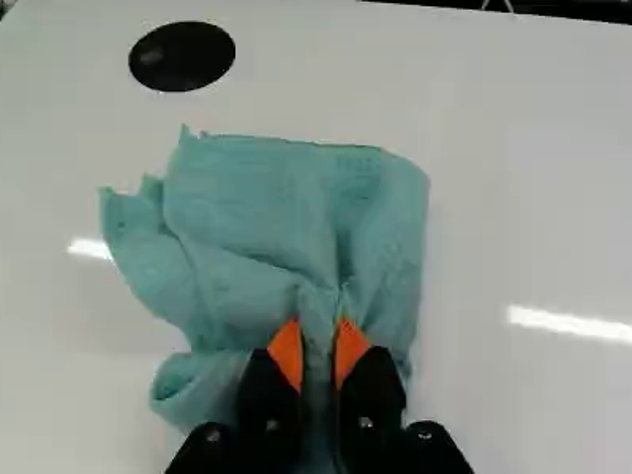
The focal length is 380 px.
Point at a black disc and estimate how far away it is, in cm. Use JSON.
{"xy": [180, 57], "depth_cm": 31.6}
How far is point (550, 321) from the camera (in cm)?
21.8
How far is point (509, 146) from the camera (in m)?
0.273
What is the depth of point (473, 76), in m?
0.303
